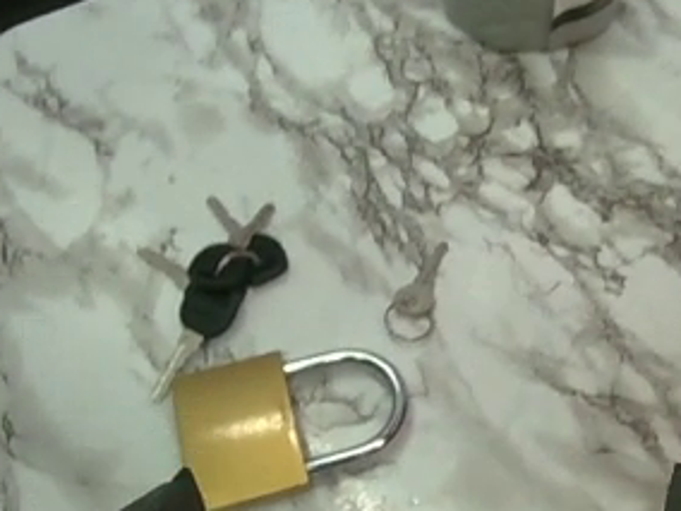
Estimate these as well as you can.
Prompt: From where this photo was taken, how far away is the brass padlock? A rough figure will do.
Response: approx. 40 centimetres

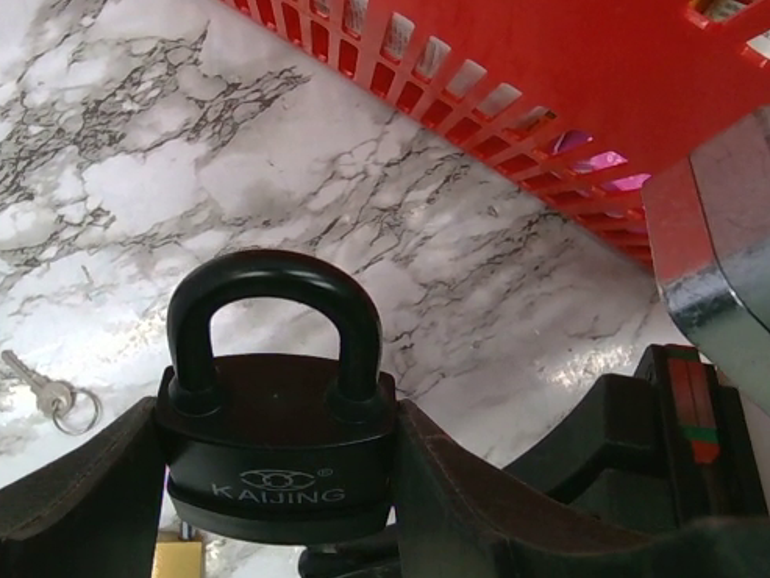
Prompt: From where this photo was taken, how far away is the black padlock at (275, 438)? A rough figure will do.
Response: approx. 13 centimetres

